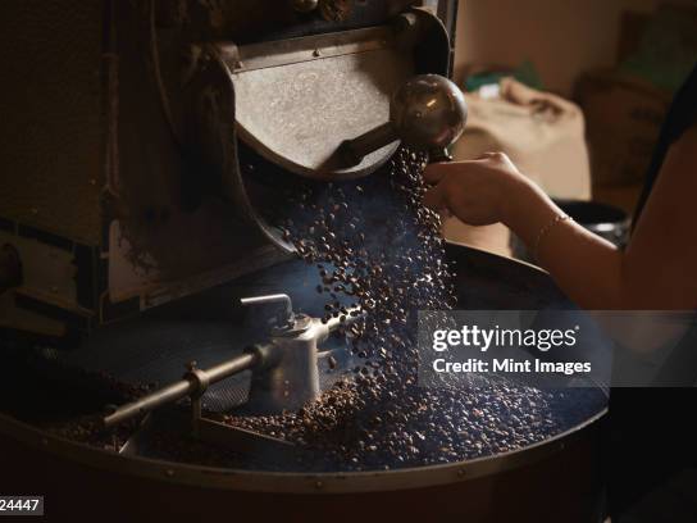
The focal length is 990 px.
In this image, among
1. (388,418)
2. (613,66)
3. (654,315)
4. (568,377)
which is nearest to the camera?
(654,315)

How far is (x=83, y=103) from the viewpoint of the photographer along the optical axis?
0.97 meters

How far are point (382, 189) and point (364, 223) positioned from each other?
0.07 meters

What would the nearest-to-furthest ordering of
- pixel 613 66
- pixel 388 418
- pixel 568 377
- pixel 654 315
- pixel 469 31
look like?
1. pixel 654 315
2. pixel 388 418
3. pixel 568 377
4. pixel 469 31
5. pixel 613 66

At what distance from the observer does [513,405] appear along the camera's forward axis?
128cm

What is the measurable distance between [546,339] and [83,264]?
0.75 m

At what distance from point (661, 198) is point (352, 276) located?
1.29 ft

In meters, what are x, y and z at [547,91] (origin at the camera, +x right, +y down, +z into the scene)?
(0.80, -0.68, 3.98)

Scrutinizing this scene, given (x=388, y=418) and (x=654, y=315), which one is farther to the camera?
(x=388, y=418)

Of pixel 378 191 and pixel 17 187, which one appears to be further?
pixel 378 191

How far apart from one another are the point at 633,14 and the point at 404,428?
387 centimetres

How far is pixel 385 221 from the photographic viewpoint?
124 centimetres

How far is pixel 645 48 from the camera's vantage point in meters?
4.38

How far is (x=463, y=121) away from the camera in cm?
105

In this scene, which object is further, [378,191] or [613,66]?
[613,66]

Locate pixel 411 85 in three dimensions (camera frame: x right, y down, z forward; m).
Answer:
(0.07, -0.19, 1.04)

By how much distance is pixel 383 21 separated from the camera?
1.22m

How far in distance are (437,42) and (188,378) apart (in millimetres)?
514

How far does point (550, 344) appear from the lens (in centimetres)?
148

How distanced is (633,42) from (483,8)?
126 cm

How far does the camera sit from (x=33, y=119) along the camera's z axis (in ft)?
3.36

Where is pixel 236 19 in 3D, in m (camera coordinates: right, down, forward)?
(-0.12, -0.25, 1.04)

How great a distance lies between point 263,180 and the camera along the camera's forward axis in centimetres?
111
